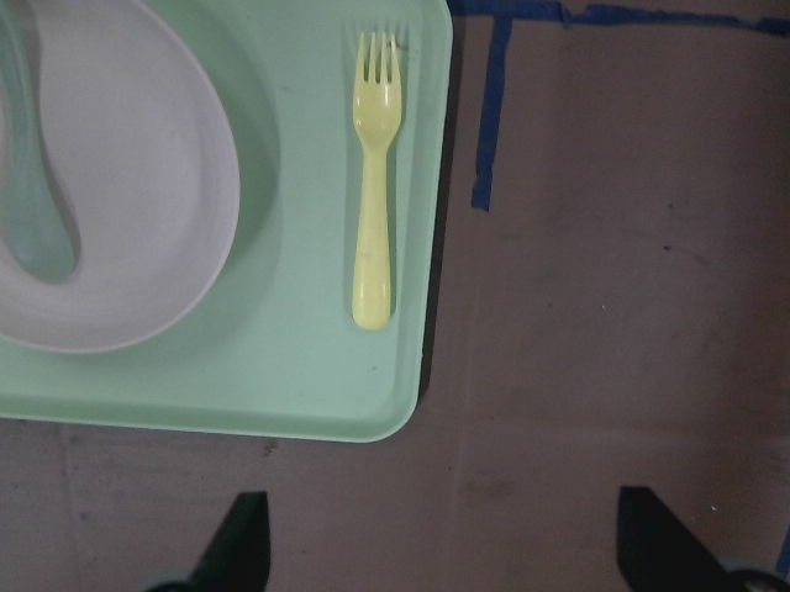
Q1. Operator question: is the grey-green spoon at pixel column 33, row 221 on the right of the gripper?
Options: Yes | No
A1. No

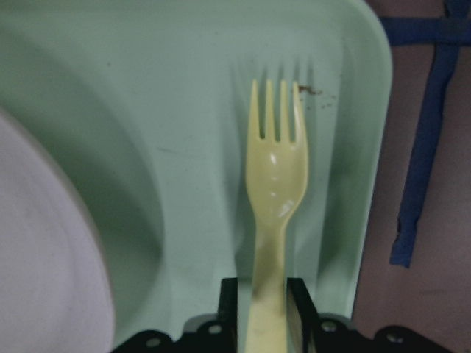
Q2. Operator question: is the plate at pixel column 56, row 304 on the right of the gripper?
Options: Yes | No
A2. No

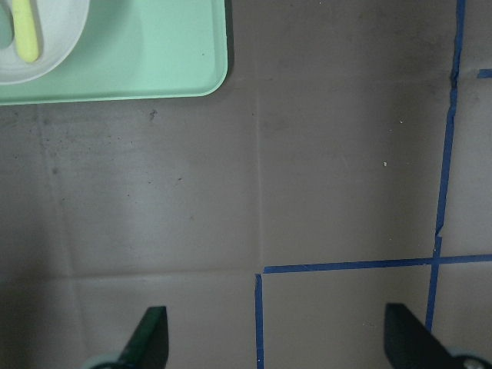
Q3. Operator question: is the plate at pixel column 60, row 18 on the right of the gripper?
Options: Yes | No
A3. No

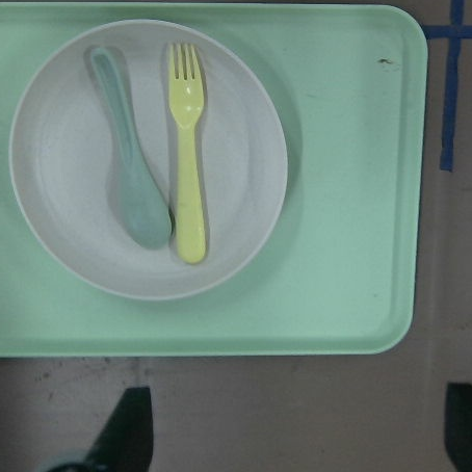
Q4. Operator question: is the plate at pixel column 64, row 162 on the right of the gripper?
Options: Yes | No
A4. No

